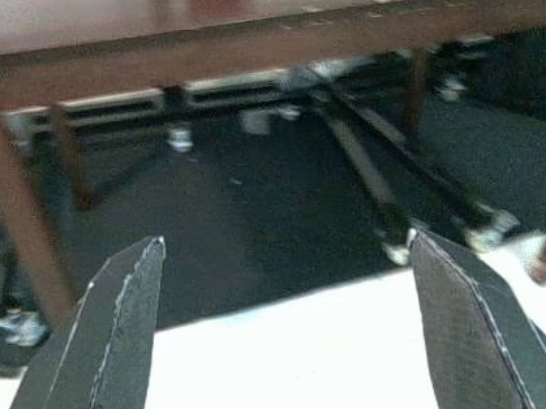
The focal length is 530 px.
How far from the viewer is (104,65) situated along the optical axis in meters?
0.527

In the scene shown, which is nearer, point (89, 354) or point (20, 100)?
point (89, 354)

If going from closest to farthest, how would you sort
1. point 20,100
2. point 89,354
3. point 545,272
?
point 89,354 → point 20,100 → point 545,272

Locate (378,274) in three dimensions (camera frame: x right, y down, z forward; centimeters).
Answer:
(21.6, 14.3, 111.8)

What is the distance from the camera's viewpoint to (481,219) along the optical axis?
111.1cm

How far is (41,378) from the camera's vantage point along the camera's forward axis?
71 mm

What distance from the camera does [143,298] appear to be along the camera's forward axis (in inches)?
3.70

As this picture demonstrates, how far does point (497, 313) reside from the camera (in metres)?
0.082

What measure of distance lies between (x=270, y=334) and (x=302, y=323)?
0.067m

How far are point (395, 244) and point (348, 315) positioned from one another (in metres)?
0.173

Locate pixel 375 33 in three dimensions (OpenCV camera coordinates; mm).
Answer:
(116, -193, 599)

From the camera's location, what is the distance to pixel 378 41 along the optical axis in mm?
608

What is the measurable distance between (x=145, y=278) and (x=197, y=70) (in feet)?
1.623

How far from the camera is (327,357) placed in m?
0.986

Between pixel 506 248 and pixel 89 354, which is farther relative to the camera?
pixel 506 248

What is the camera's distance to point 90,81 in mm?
534

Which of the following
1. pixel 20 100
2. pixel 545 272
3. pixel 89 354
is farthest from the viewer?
pixel 545 272

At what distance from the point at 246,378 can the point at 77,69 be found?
0.641 meters

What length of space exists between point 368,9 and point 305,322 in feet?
2.124

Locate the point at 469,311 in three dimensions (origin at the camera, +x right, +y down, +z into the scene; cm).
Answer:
(3.1, 1.7, 8.6)

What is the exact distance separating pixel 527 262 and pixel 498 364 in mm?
1202

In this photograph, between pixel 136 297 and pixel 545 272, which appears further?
pixel 545 272

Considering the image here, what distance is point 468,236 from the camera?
1.125 m
